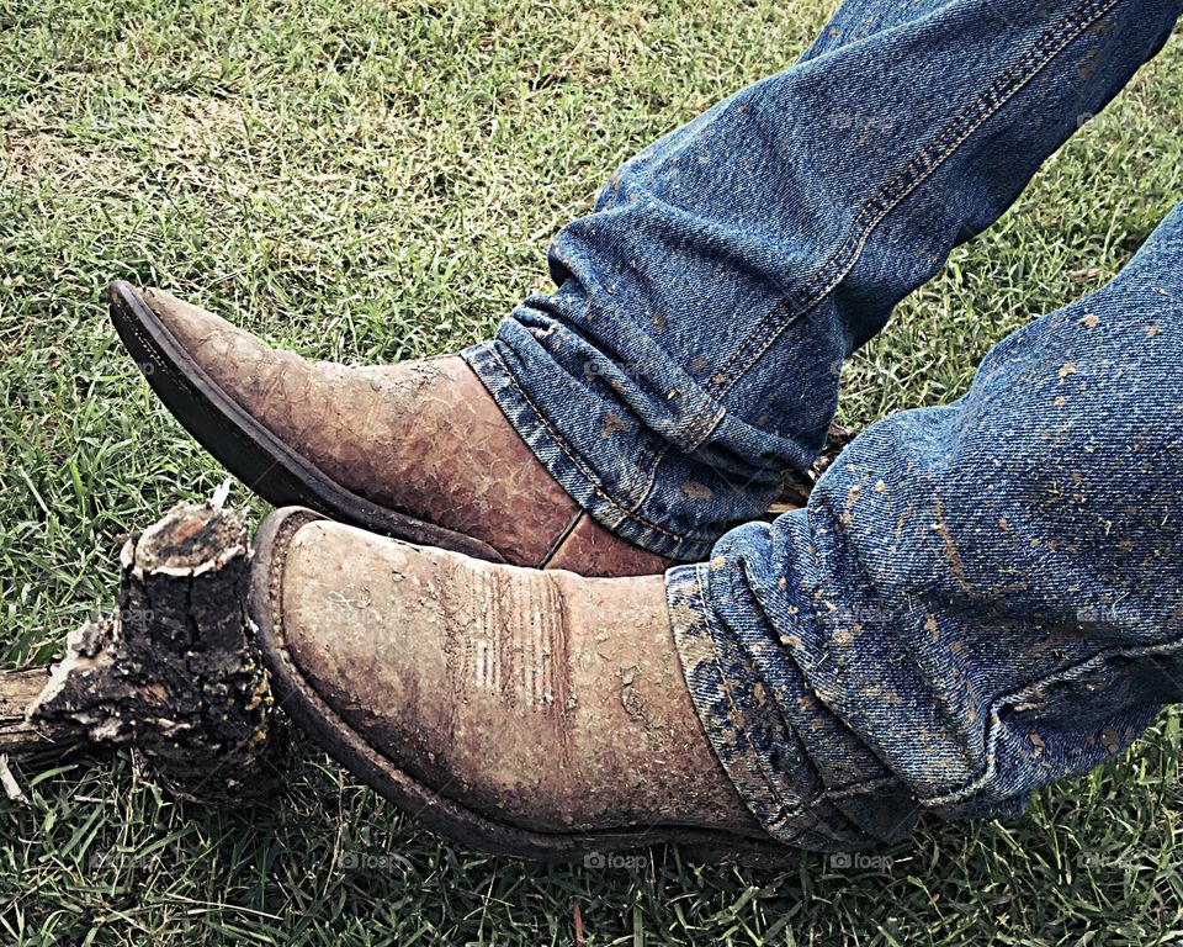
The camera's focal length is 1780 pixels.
**Where along the depth axis is the boot sole @ <426, 797>, counting from the camera in millimeters? No need to be exact. Number only.**
721

